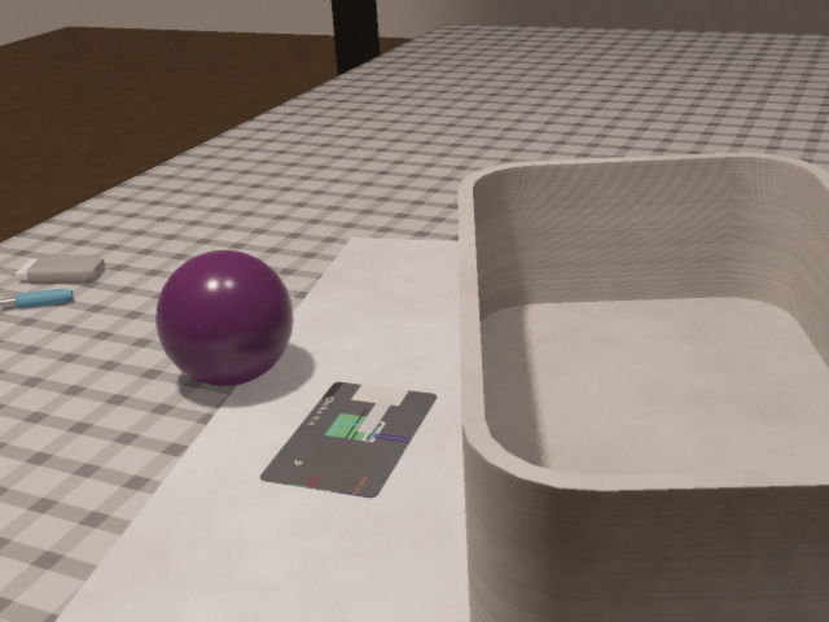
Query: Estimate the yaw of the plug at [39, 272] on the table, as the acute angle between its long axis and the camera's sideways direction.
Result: 5°
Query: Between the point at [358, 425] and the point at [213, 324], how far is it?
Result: 81 mm
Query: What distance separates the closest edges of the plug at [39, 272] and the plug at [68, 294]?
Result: 22 mm
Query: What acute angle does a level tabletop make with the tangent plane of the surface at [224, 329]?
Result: 76°
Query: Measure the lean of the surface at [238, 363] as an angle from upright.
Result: 17°
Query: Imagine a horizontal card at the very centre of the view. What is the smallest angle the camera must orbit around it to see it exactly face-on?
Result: 64°
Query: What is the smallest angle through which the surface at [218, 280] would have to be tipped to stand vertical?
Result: 57°
